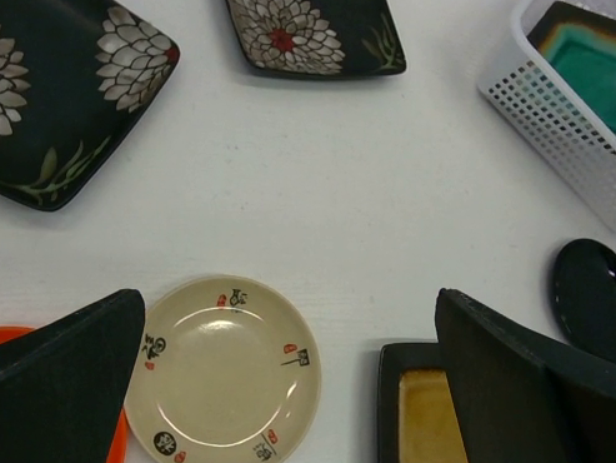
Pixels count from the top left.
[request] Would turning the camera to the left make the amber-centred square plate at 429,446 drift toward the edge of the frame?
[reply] yes
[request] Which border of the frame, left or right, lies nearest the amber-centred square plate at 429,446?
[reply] right
